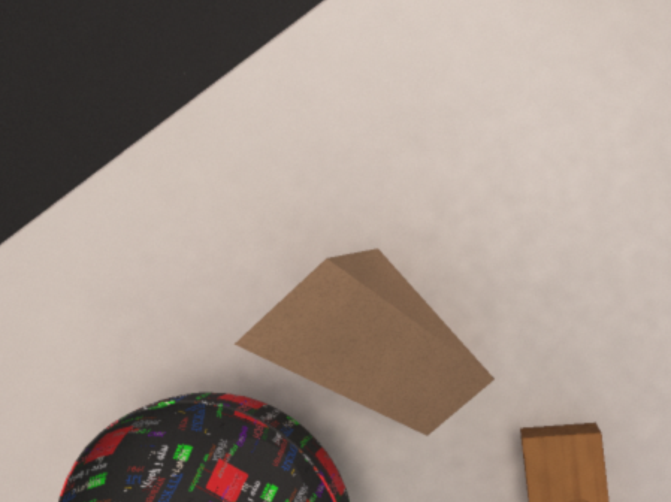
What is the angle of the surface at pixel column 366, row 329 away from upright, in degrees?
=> 40
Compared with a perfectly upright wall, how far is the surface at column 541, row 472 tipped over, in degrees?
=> 90
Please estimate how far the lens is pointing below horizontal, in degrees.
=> 76
